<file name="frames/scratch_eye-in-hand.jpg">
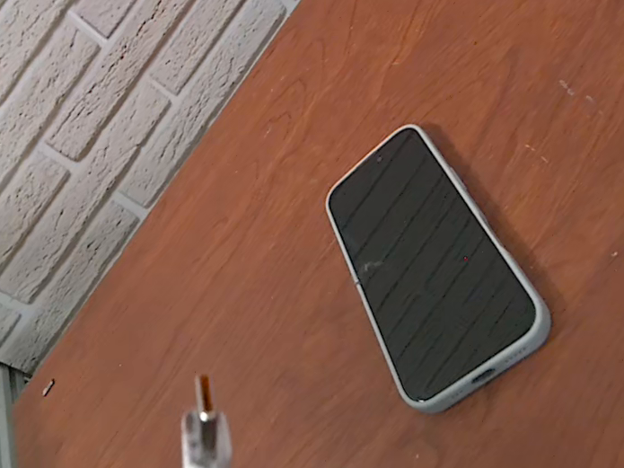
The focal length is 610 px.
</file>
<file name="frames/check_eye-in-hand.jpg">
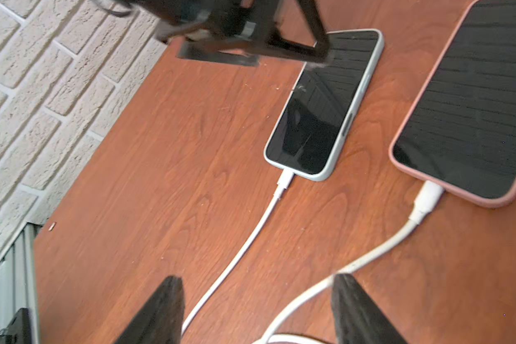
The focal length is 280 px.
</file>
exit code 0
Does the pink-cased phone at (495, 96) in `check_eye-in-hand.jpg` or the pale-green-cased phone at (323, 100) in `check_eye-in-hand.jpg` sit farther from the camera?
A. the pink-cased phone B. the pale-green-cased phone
B
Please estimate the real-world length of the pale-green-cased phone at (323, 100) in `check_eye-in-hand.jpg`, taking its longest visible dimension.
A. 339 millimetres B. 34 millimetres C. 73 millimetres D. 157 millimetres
D
